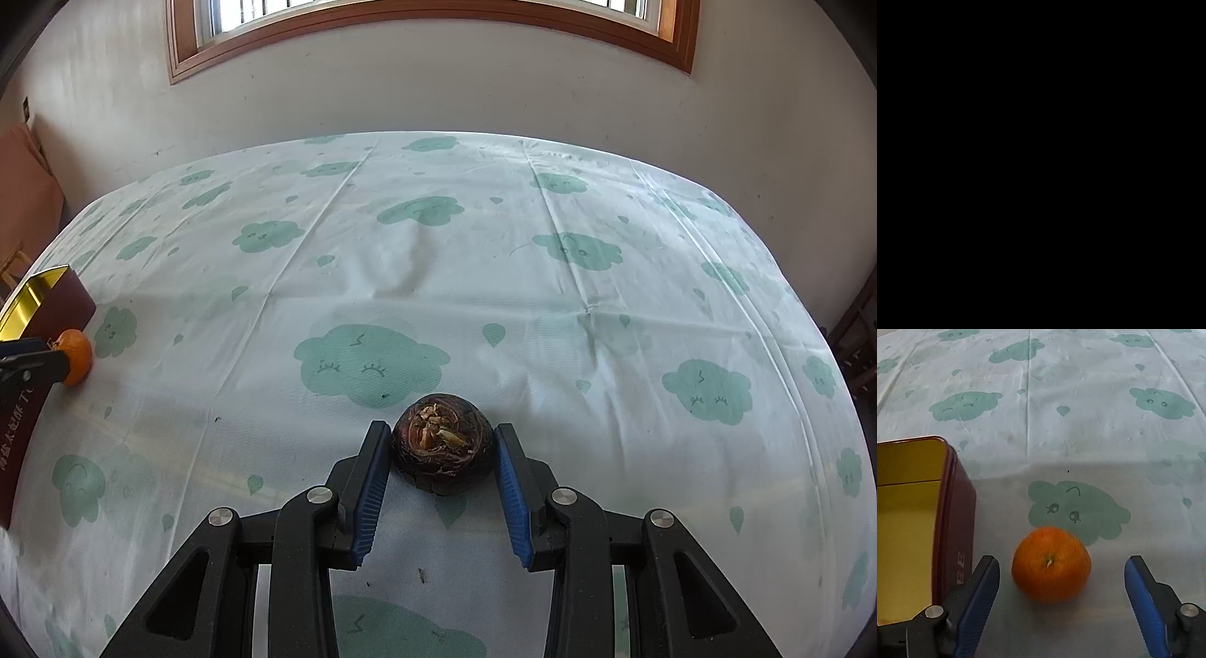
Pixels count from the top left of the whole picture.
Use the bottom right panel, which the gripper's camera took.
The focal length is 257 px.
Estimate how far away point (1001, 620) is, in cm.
13.1
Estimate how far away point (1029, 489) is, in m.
0.172
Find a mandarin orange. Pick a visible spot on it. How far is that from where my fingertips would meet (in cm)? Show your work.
Where the fingertips would meet: at (1063, 562), depth ≈ 13.1 cm
Mandarin orange: at (1050, 570), depth ≈ 11.6 cm
Forward = object depth - fingertip depth = 11.6 - 13.1 = -1.5 cm
Right of the fingertips ≈ -0.6 cm
Down from the fingertips ≈ 0.0 cm
Total distance = sqrt(forward^2 + right^2 + down^2) = sqrt((-1.5)^2 + (-0.6)^2 + 0.0^2) = 1.6 cm
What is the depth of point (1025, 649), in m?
0.123
